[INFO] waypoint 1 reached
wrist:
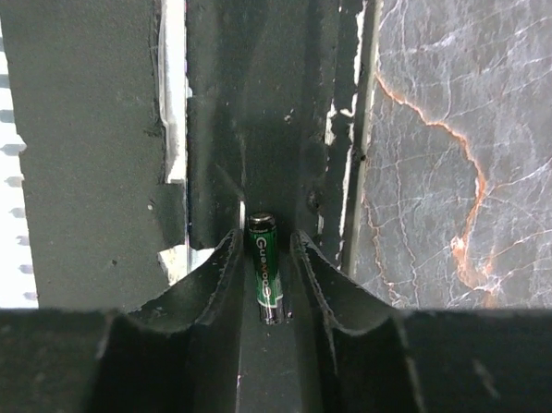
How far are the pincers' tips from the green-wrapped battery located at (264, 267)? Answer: 0.4 in in a straight line.
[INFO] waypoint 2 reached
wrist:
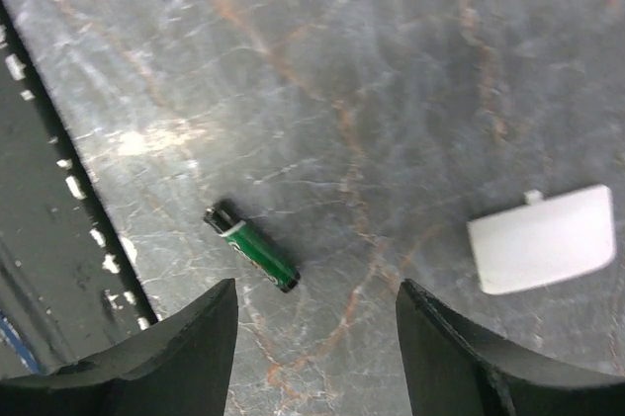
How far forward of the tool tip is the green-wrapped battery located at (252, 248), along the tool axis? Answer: 0.7 in from the fingertips.
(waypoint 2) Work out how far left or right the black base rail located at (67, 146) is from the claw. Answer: For the black base rail located at (67, 146): 3.4 in to the left.
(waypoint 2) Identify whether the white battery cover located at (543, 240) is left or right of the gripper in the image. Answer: From what I can see, right.
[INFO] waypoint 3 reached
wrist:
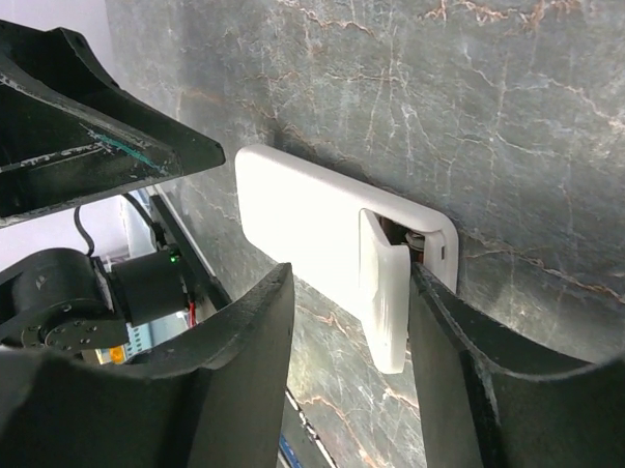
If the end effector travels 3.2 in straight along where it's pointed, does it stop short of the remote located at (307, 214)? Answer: no
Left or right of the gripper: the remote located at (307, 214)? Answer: I'd say left.
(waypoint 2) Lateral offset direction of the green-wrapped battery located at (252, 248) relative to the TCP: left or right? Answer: Left.
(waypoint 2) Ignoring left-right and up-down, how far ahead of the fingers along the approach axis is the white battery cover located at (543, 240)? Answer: That'd be 0.7 in.
